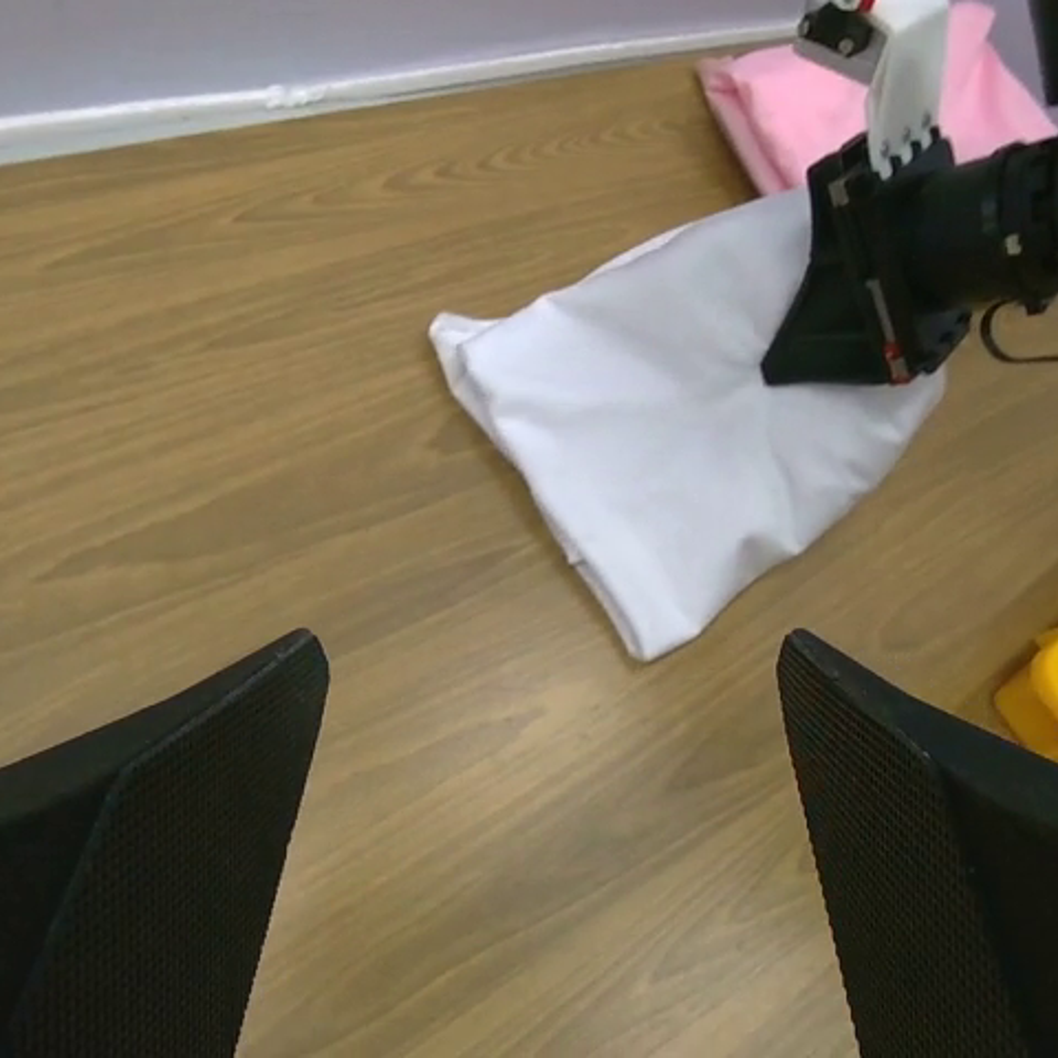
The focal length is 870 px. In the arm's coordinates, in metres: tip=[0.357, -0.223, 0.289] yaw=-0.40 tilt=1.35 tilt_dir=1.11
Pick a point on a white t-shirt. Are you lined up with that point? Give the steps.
White t-shirt: at (666, 441)
Where the gripper would land, going straight down: (400, 846)
Error right in the image ≈ 0.116 m
Error up in the image ≈ 0.201 m
Image right, in the arm's axes = (cos(yaw), sin(yaw)) = (cos(-0.40), sin(-0.40)) = (0.921, -0.389)
Image up, in the arm's axes = (-sin(yaw), cos(yaw)) = (0.389, 0.921)
Move = error right × image right + error up × image up = 0.116 × (0.921, -0.389) + 0.201 × (0.389, 0.921) = (0.185, 0.140) m
Goal = tip + move = (0.357, -0.223) + (0.185, 0.140) = (0.542, -0.083) m
Length of the move = √(0.185² + 0.140²) = 0.232 m
Lined up (within 0.02 m)? 0.232 ≥ 0.02, so no
